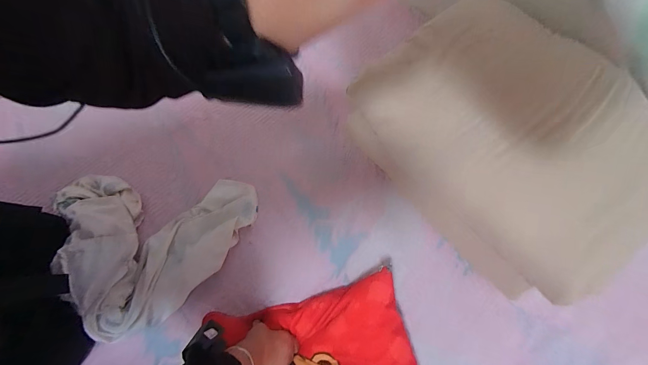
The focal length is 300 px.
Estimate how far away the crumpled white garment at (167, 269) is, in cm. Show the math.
Endpoints: (53, 207), (258, 207)
Physical span: about 41.0 cm
Span in pixels = 258 - 53 = 205 px
Distance from the camera = focal length * physical span / span in pixels = 300 * 41.0 / 205 = 60.0 cm
